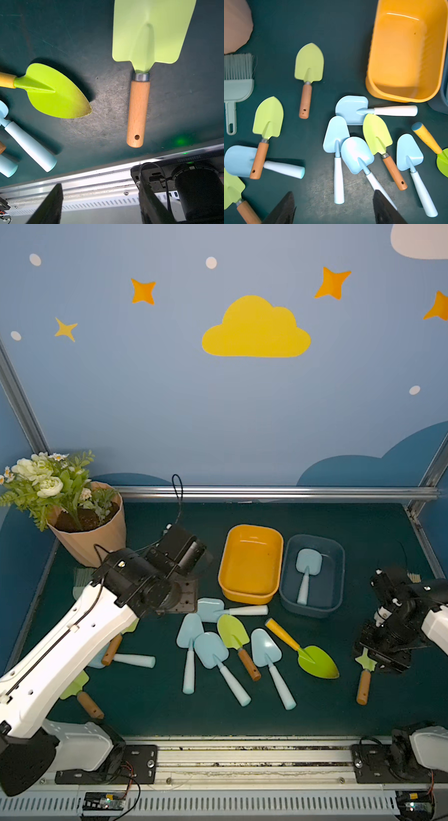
Depth aside, aligning with the wooden handle at pixel (138,110) needs a move of 45 mm right and 17 mm up.
In the gripper's forward direction, the gap from the tips to the wooden handle at pixel (138,110) measures 95 mm.
